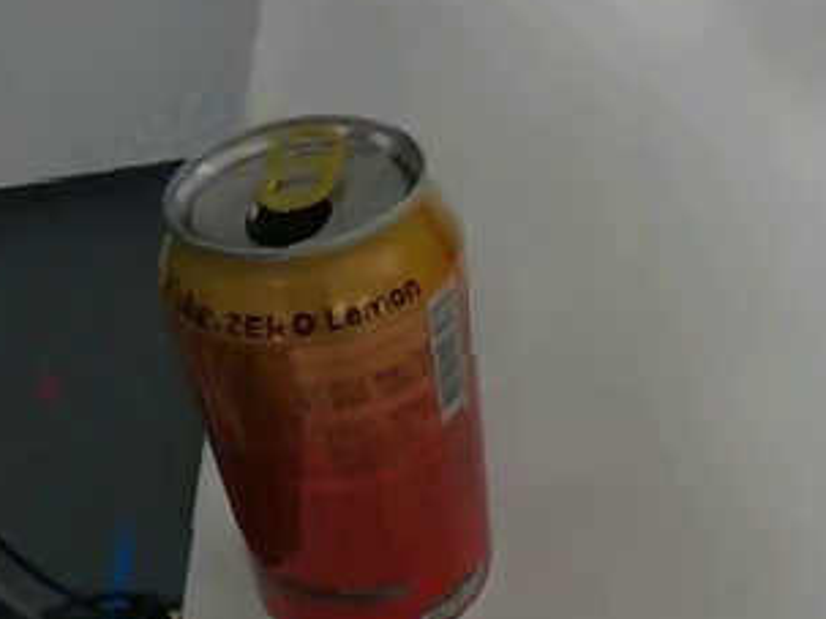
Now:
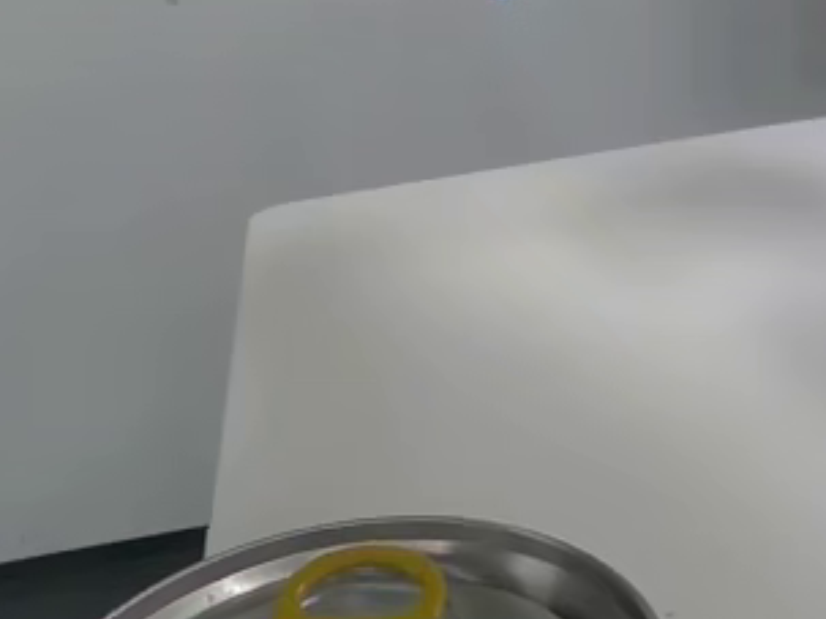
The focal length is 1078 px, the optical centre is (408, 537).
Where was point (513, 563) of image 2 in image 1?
[375, 136]
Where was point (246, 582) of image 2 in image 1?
[259, 145]
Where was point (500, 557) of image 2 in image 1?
[370, 134]
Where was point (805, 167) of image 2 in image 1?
out of view
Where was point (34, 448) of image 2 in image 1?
[61, 65]
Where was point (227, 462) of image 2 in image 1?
[252, 85]
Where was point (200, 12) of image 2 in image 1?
out of view
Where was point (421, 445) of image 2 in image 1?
[410, 76]
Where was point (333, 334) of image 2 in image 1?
out of view
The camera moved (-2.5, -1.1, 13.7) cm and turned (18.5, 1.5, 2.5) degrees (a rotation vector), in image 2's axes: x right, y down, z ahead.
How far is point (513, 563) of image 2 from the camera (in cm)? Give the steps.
Match in image 1: (375, 136)
Lens distortion: small
With the camera's turn undone = (375, 136) rotated by (-18.5, -1.5, -2.5) degrees = (340, 503)
Parallax in x = 340 - 513 = -173 px
Pixels from centre = 340 - 408 = -68 px
Depth = (focal length * move right - pixels from centre * move ahead) / parallax = (1078 * (-2.5) - (-68) * 13.7) / (-173) = (-2695 - (-931.6)) / (-173) = -1763.4 / (-173) = 10.2 cm
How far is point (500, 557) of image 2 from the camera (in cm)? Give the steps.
Match in image 1: (370, 134)
Lens distortion: small
With the camera's turn undone = (370, 134) rotated by (-18.5, -1.5, -2.5) degrees = (336, 502)
Parallax in x = 336 - 500 = -164 px
Pixels from centre = 336 - 408 = -72 px
Depth = (focal length * move right - pixels from centre * move ahead) / parallax = (1078 * (-2.5) - (-72) * 13.7) / (-164) = (-2695 - (-986.4)) / (-164) = -1708.6 / (-164) = 10.4 cm
